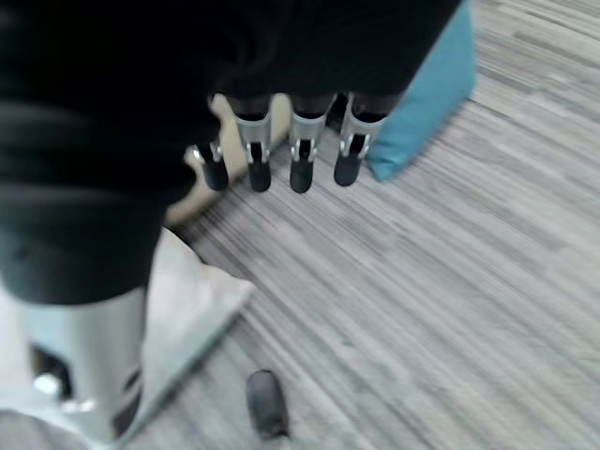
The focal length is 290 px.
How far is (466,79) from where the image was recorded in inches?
26.88

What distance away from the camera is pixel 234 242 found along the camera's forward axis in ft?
2.283

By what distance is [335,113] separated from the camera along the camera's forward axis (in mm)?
816

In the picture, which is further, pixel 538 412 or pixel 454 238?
pixel 454 238

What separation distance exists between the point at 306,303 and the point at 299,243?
0.138 metres

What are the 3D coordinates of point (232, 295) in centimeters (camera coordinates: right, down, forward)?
(-10.6, 11.2, 58.3)

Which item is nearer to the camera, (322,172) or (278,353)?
(278,353)

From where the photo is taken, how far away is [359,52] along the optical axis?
6.9 cm

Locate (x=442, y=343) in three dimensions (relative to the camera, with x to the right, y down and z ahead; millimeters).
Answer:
(282, 189, 538)

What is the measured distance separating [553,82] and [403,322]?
747 mm

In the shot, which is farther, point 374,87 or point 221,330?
point 221,330

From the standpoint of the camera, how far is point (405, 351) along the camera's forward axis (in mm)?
541

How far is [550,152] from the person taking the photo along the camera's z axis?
2.175ft

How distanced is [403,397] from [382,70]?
569 millimetres

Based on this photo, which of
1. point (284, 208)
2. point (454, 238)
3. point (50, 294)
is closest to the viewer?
point (50, 294)

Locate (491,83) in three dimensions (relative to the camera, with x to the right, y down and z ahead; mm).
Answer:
(538, -406, 774)

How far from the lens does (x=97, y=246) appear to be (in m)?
0.061

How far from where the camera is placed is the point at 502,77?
2.551 ft

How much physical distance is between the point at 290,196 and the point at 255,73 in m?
0.658

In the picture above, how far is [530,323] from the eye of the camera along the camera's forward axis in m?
0.528

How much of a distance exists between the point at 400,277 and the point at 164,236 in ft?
1.486

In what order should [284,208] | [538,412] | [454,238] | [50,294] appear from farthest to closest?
[284,208]
[454,238]
[538,412]
[50,294]

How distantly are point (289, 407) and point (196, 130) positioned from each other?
0.569 m
